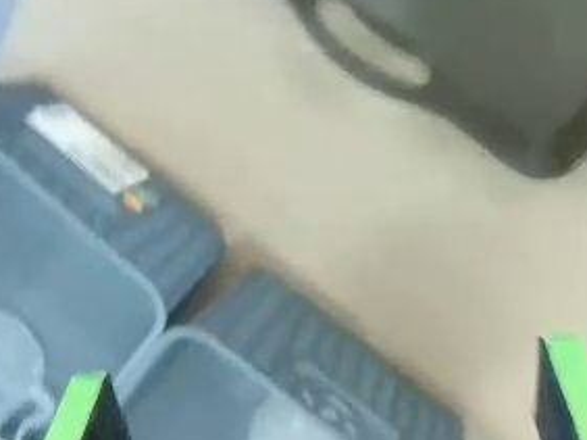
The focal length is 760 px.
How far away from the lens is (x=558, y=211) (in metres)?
0.466

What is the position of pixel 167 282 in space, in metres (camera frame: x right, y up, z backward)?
(-0.073, -0.037, -0.436)

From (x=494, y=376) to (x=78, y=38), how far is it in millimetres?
382

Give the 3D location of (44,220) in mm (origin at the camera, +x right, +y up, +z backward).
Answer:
(-194, -2, -570)

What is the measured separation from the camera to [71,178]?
45.3 cm

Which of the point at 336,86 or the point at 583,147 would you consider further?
the point at 336,86

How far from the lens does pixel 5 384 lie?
21.90 inches

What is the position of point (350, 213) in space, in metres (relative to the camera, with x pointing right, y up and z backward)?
(0.038, 0.004, -0.505)

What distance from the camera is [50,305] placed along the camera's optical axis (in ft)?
1.945

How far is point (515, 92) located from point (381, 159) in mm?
97

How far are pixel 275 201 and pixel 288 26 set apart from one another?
0.119m

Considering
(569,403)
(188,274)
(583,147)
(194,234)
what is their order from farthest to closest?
(194,234), (188,274), (583,147), (569,403)

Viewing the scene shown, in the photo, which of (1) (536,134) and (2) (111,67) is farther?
(2) (111,67)

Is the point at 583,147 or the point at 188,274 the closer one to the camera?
the point at 583,147

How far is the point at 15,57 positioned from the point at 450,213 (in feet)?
1.113

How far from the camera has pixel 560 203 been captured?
464 mm

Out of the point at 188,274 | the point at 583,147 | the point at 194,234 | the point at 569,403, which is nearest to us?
the point at 569,403

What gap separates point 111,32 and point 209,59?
77mm

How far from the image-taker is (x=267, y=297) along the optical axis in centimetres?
50.5

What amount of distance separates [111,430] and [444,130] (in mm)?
375

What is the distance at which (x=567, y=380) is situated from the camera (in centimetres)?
12.0

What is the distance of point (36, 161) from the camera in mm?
439

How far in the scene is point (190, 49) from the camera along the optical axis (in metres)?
0.500
